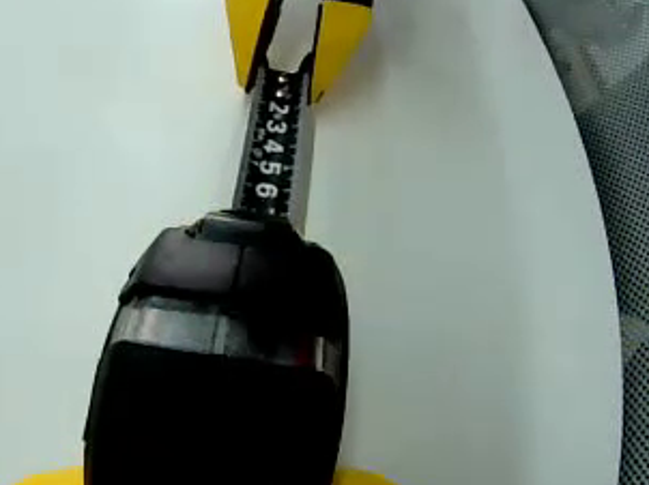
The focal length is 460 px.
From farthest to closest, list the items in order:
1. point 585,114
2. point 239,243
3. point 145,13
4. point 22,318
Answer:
point 585,114, point 145,13, point 22,318, point 239,243

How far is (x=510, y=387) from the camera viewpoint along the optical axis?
173mm

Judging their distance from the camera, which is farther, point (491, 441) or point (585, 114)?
point (585, 114)

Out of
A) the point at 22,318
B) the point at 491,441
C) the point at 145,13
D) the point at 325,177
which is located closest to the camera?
the point at 22,318

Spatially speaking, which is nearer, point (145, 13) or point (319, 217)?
point (319, 217)

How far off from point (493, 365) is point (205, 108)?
17.0 cm

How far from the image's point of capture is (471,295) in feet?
0.612

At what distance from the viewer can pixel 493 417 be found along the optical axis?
166 millimetres

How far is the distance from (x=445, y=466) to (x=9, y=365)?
16.9 cm

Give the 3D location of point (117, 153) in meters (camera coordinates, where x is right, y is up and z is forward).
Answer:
(-0.088, 0.040, 0.179)

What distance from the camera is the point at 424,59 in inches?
9.70

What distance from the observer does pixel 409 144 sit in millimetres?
214

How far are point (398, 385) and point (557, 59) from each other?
10.88 inches

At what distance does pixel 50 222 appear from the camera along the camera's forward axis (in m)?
0.159

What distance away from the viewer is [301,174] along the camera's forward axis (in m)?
0.186

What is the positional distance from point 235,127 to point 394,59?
105 mm

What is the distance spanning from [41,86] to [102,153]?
0.061 metres

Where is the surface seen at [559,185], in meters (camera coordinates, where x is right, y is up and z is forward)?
(0.133, 0.031, 0.228)

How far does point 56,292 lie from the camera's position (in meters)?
0.148

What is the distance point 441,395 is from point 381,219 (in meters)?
0.076

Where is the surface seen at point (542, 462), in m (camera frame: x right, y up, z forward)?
(0.099, -0.090, 0.163)

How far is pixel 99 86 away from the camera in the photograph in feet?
0.636

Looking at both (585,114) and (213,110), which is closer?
(213,110)
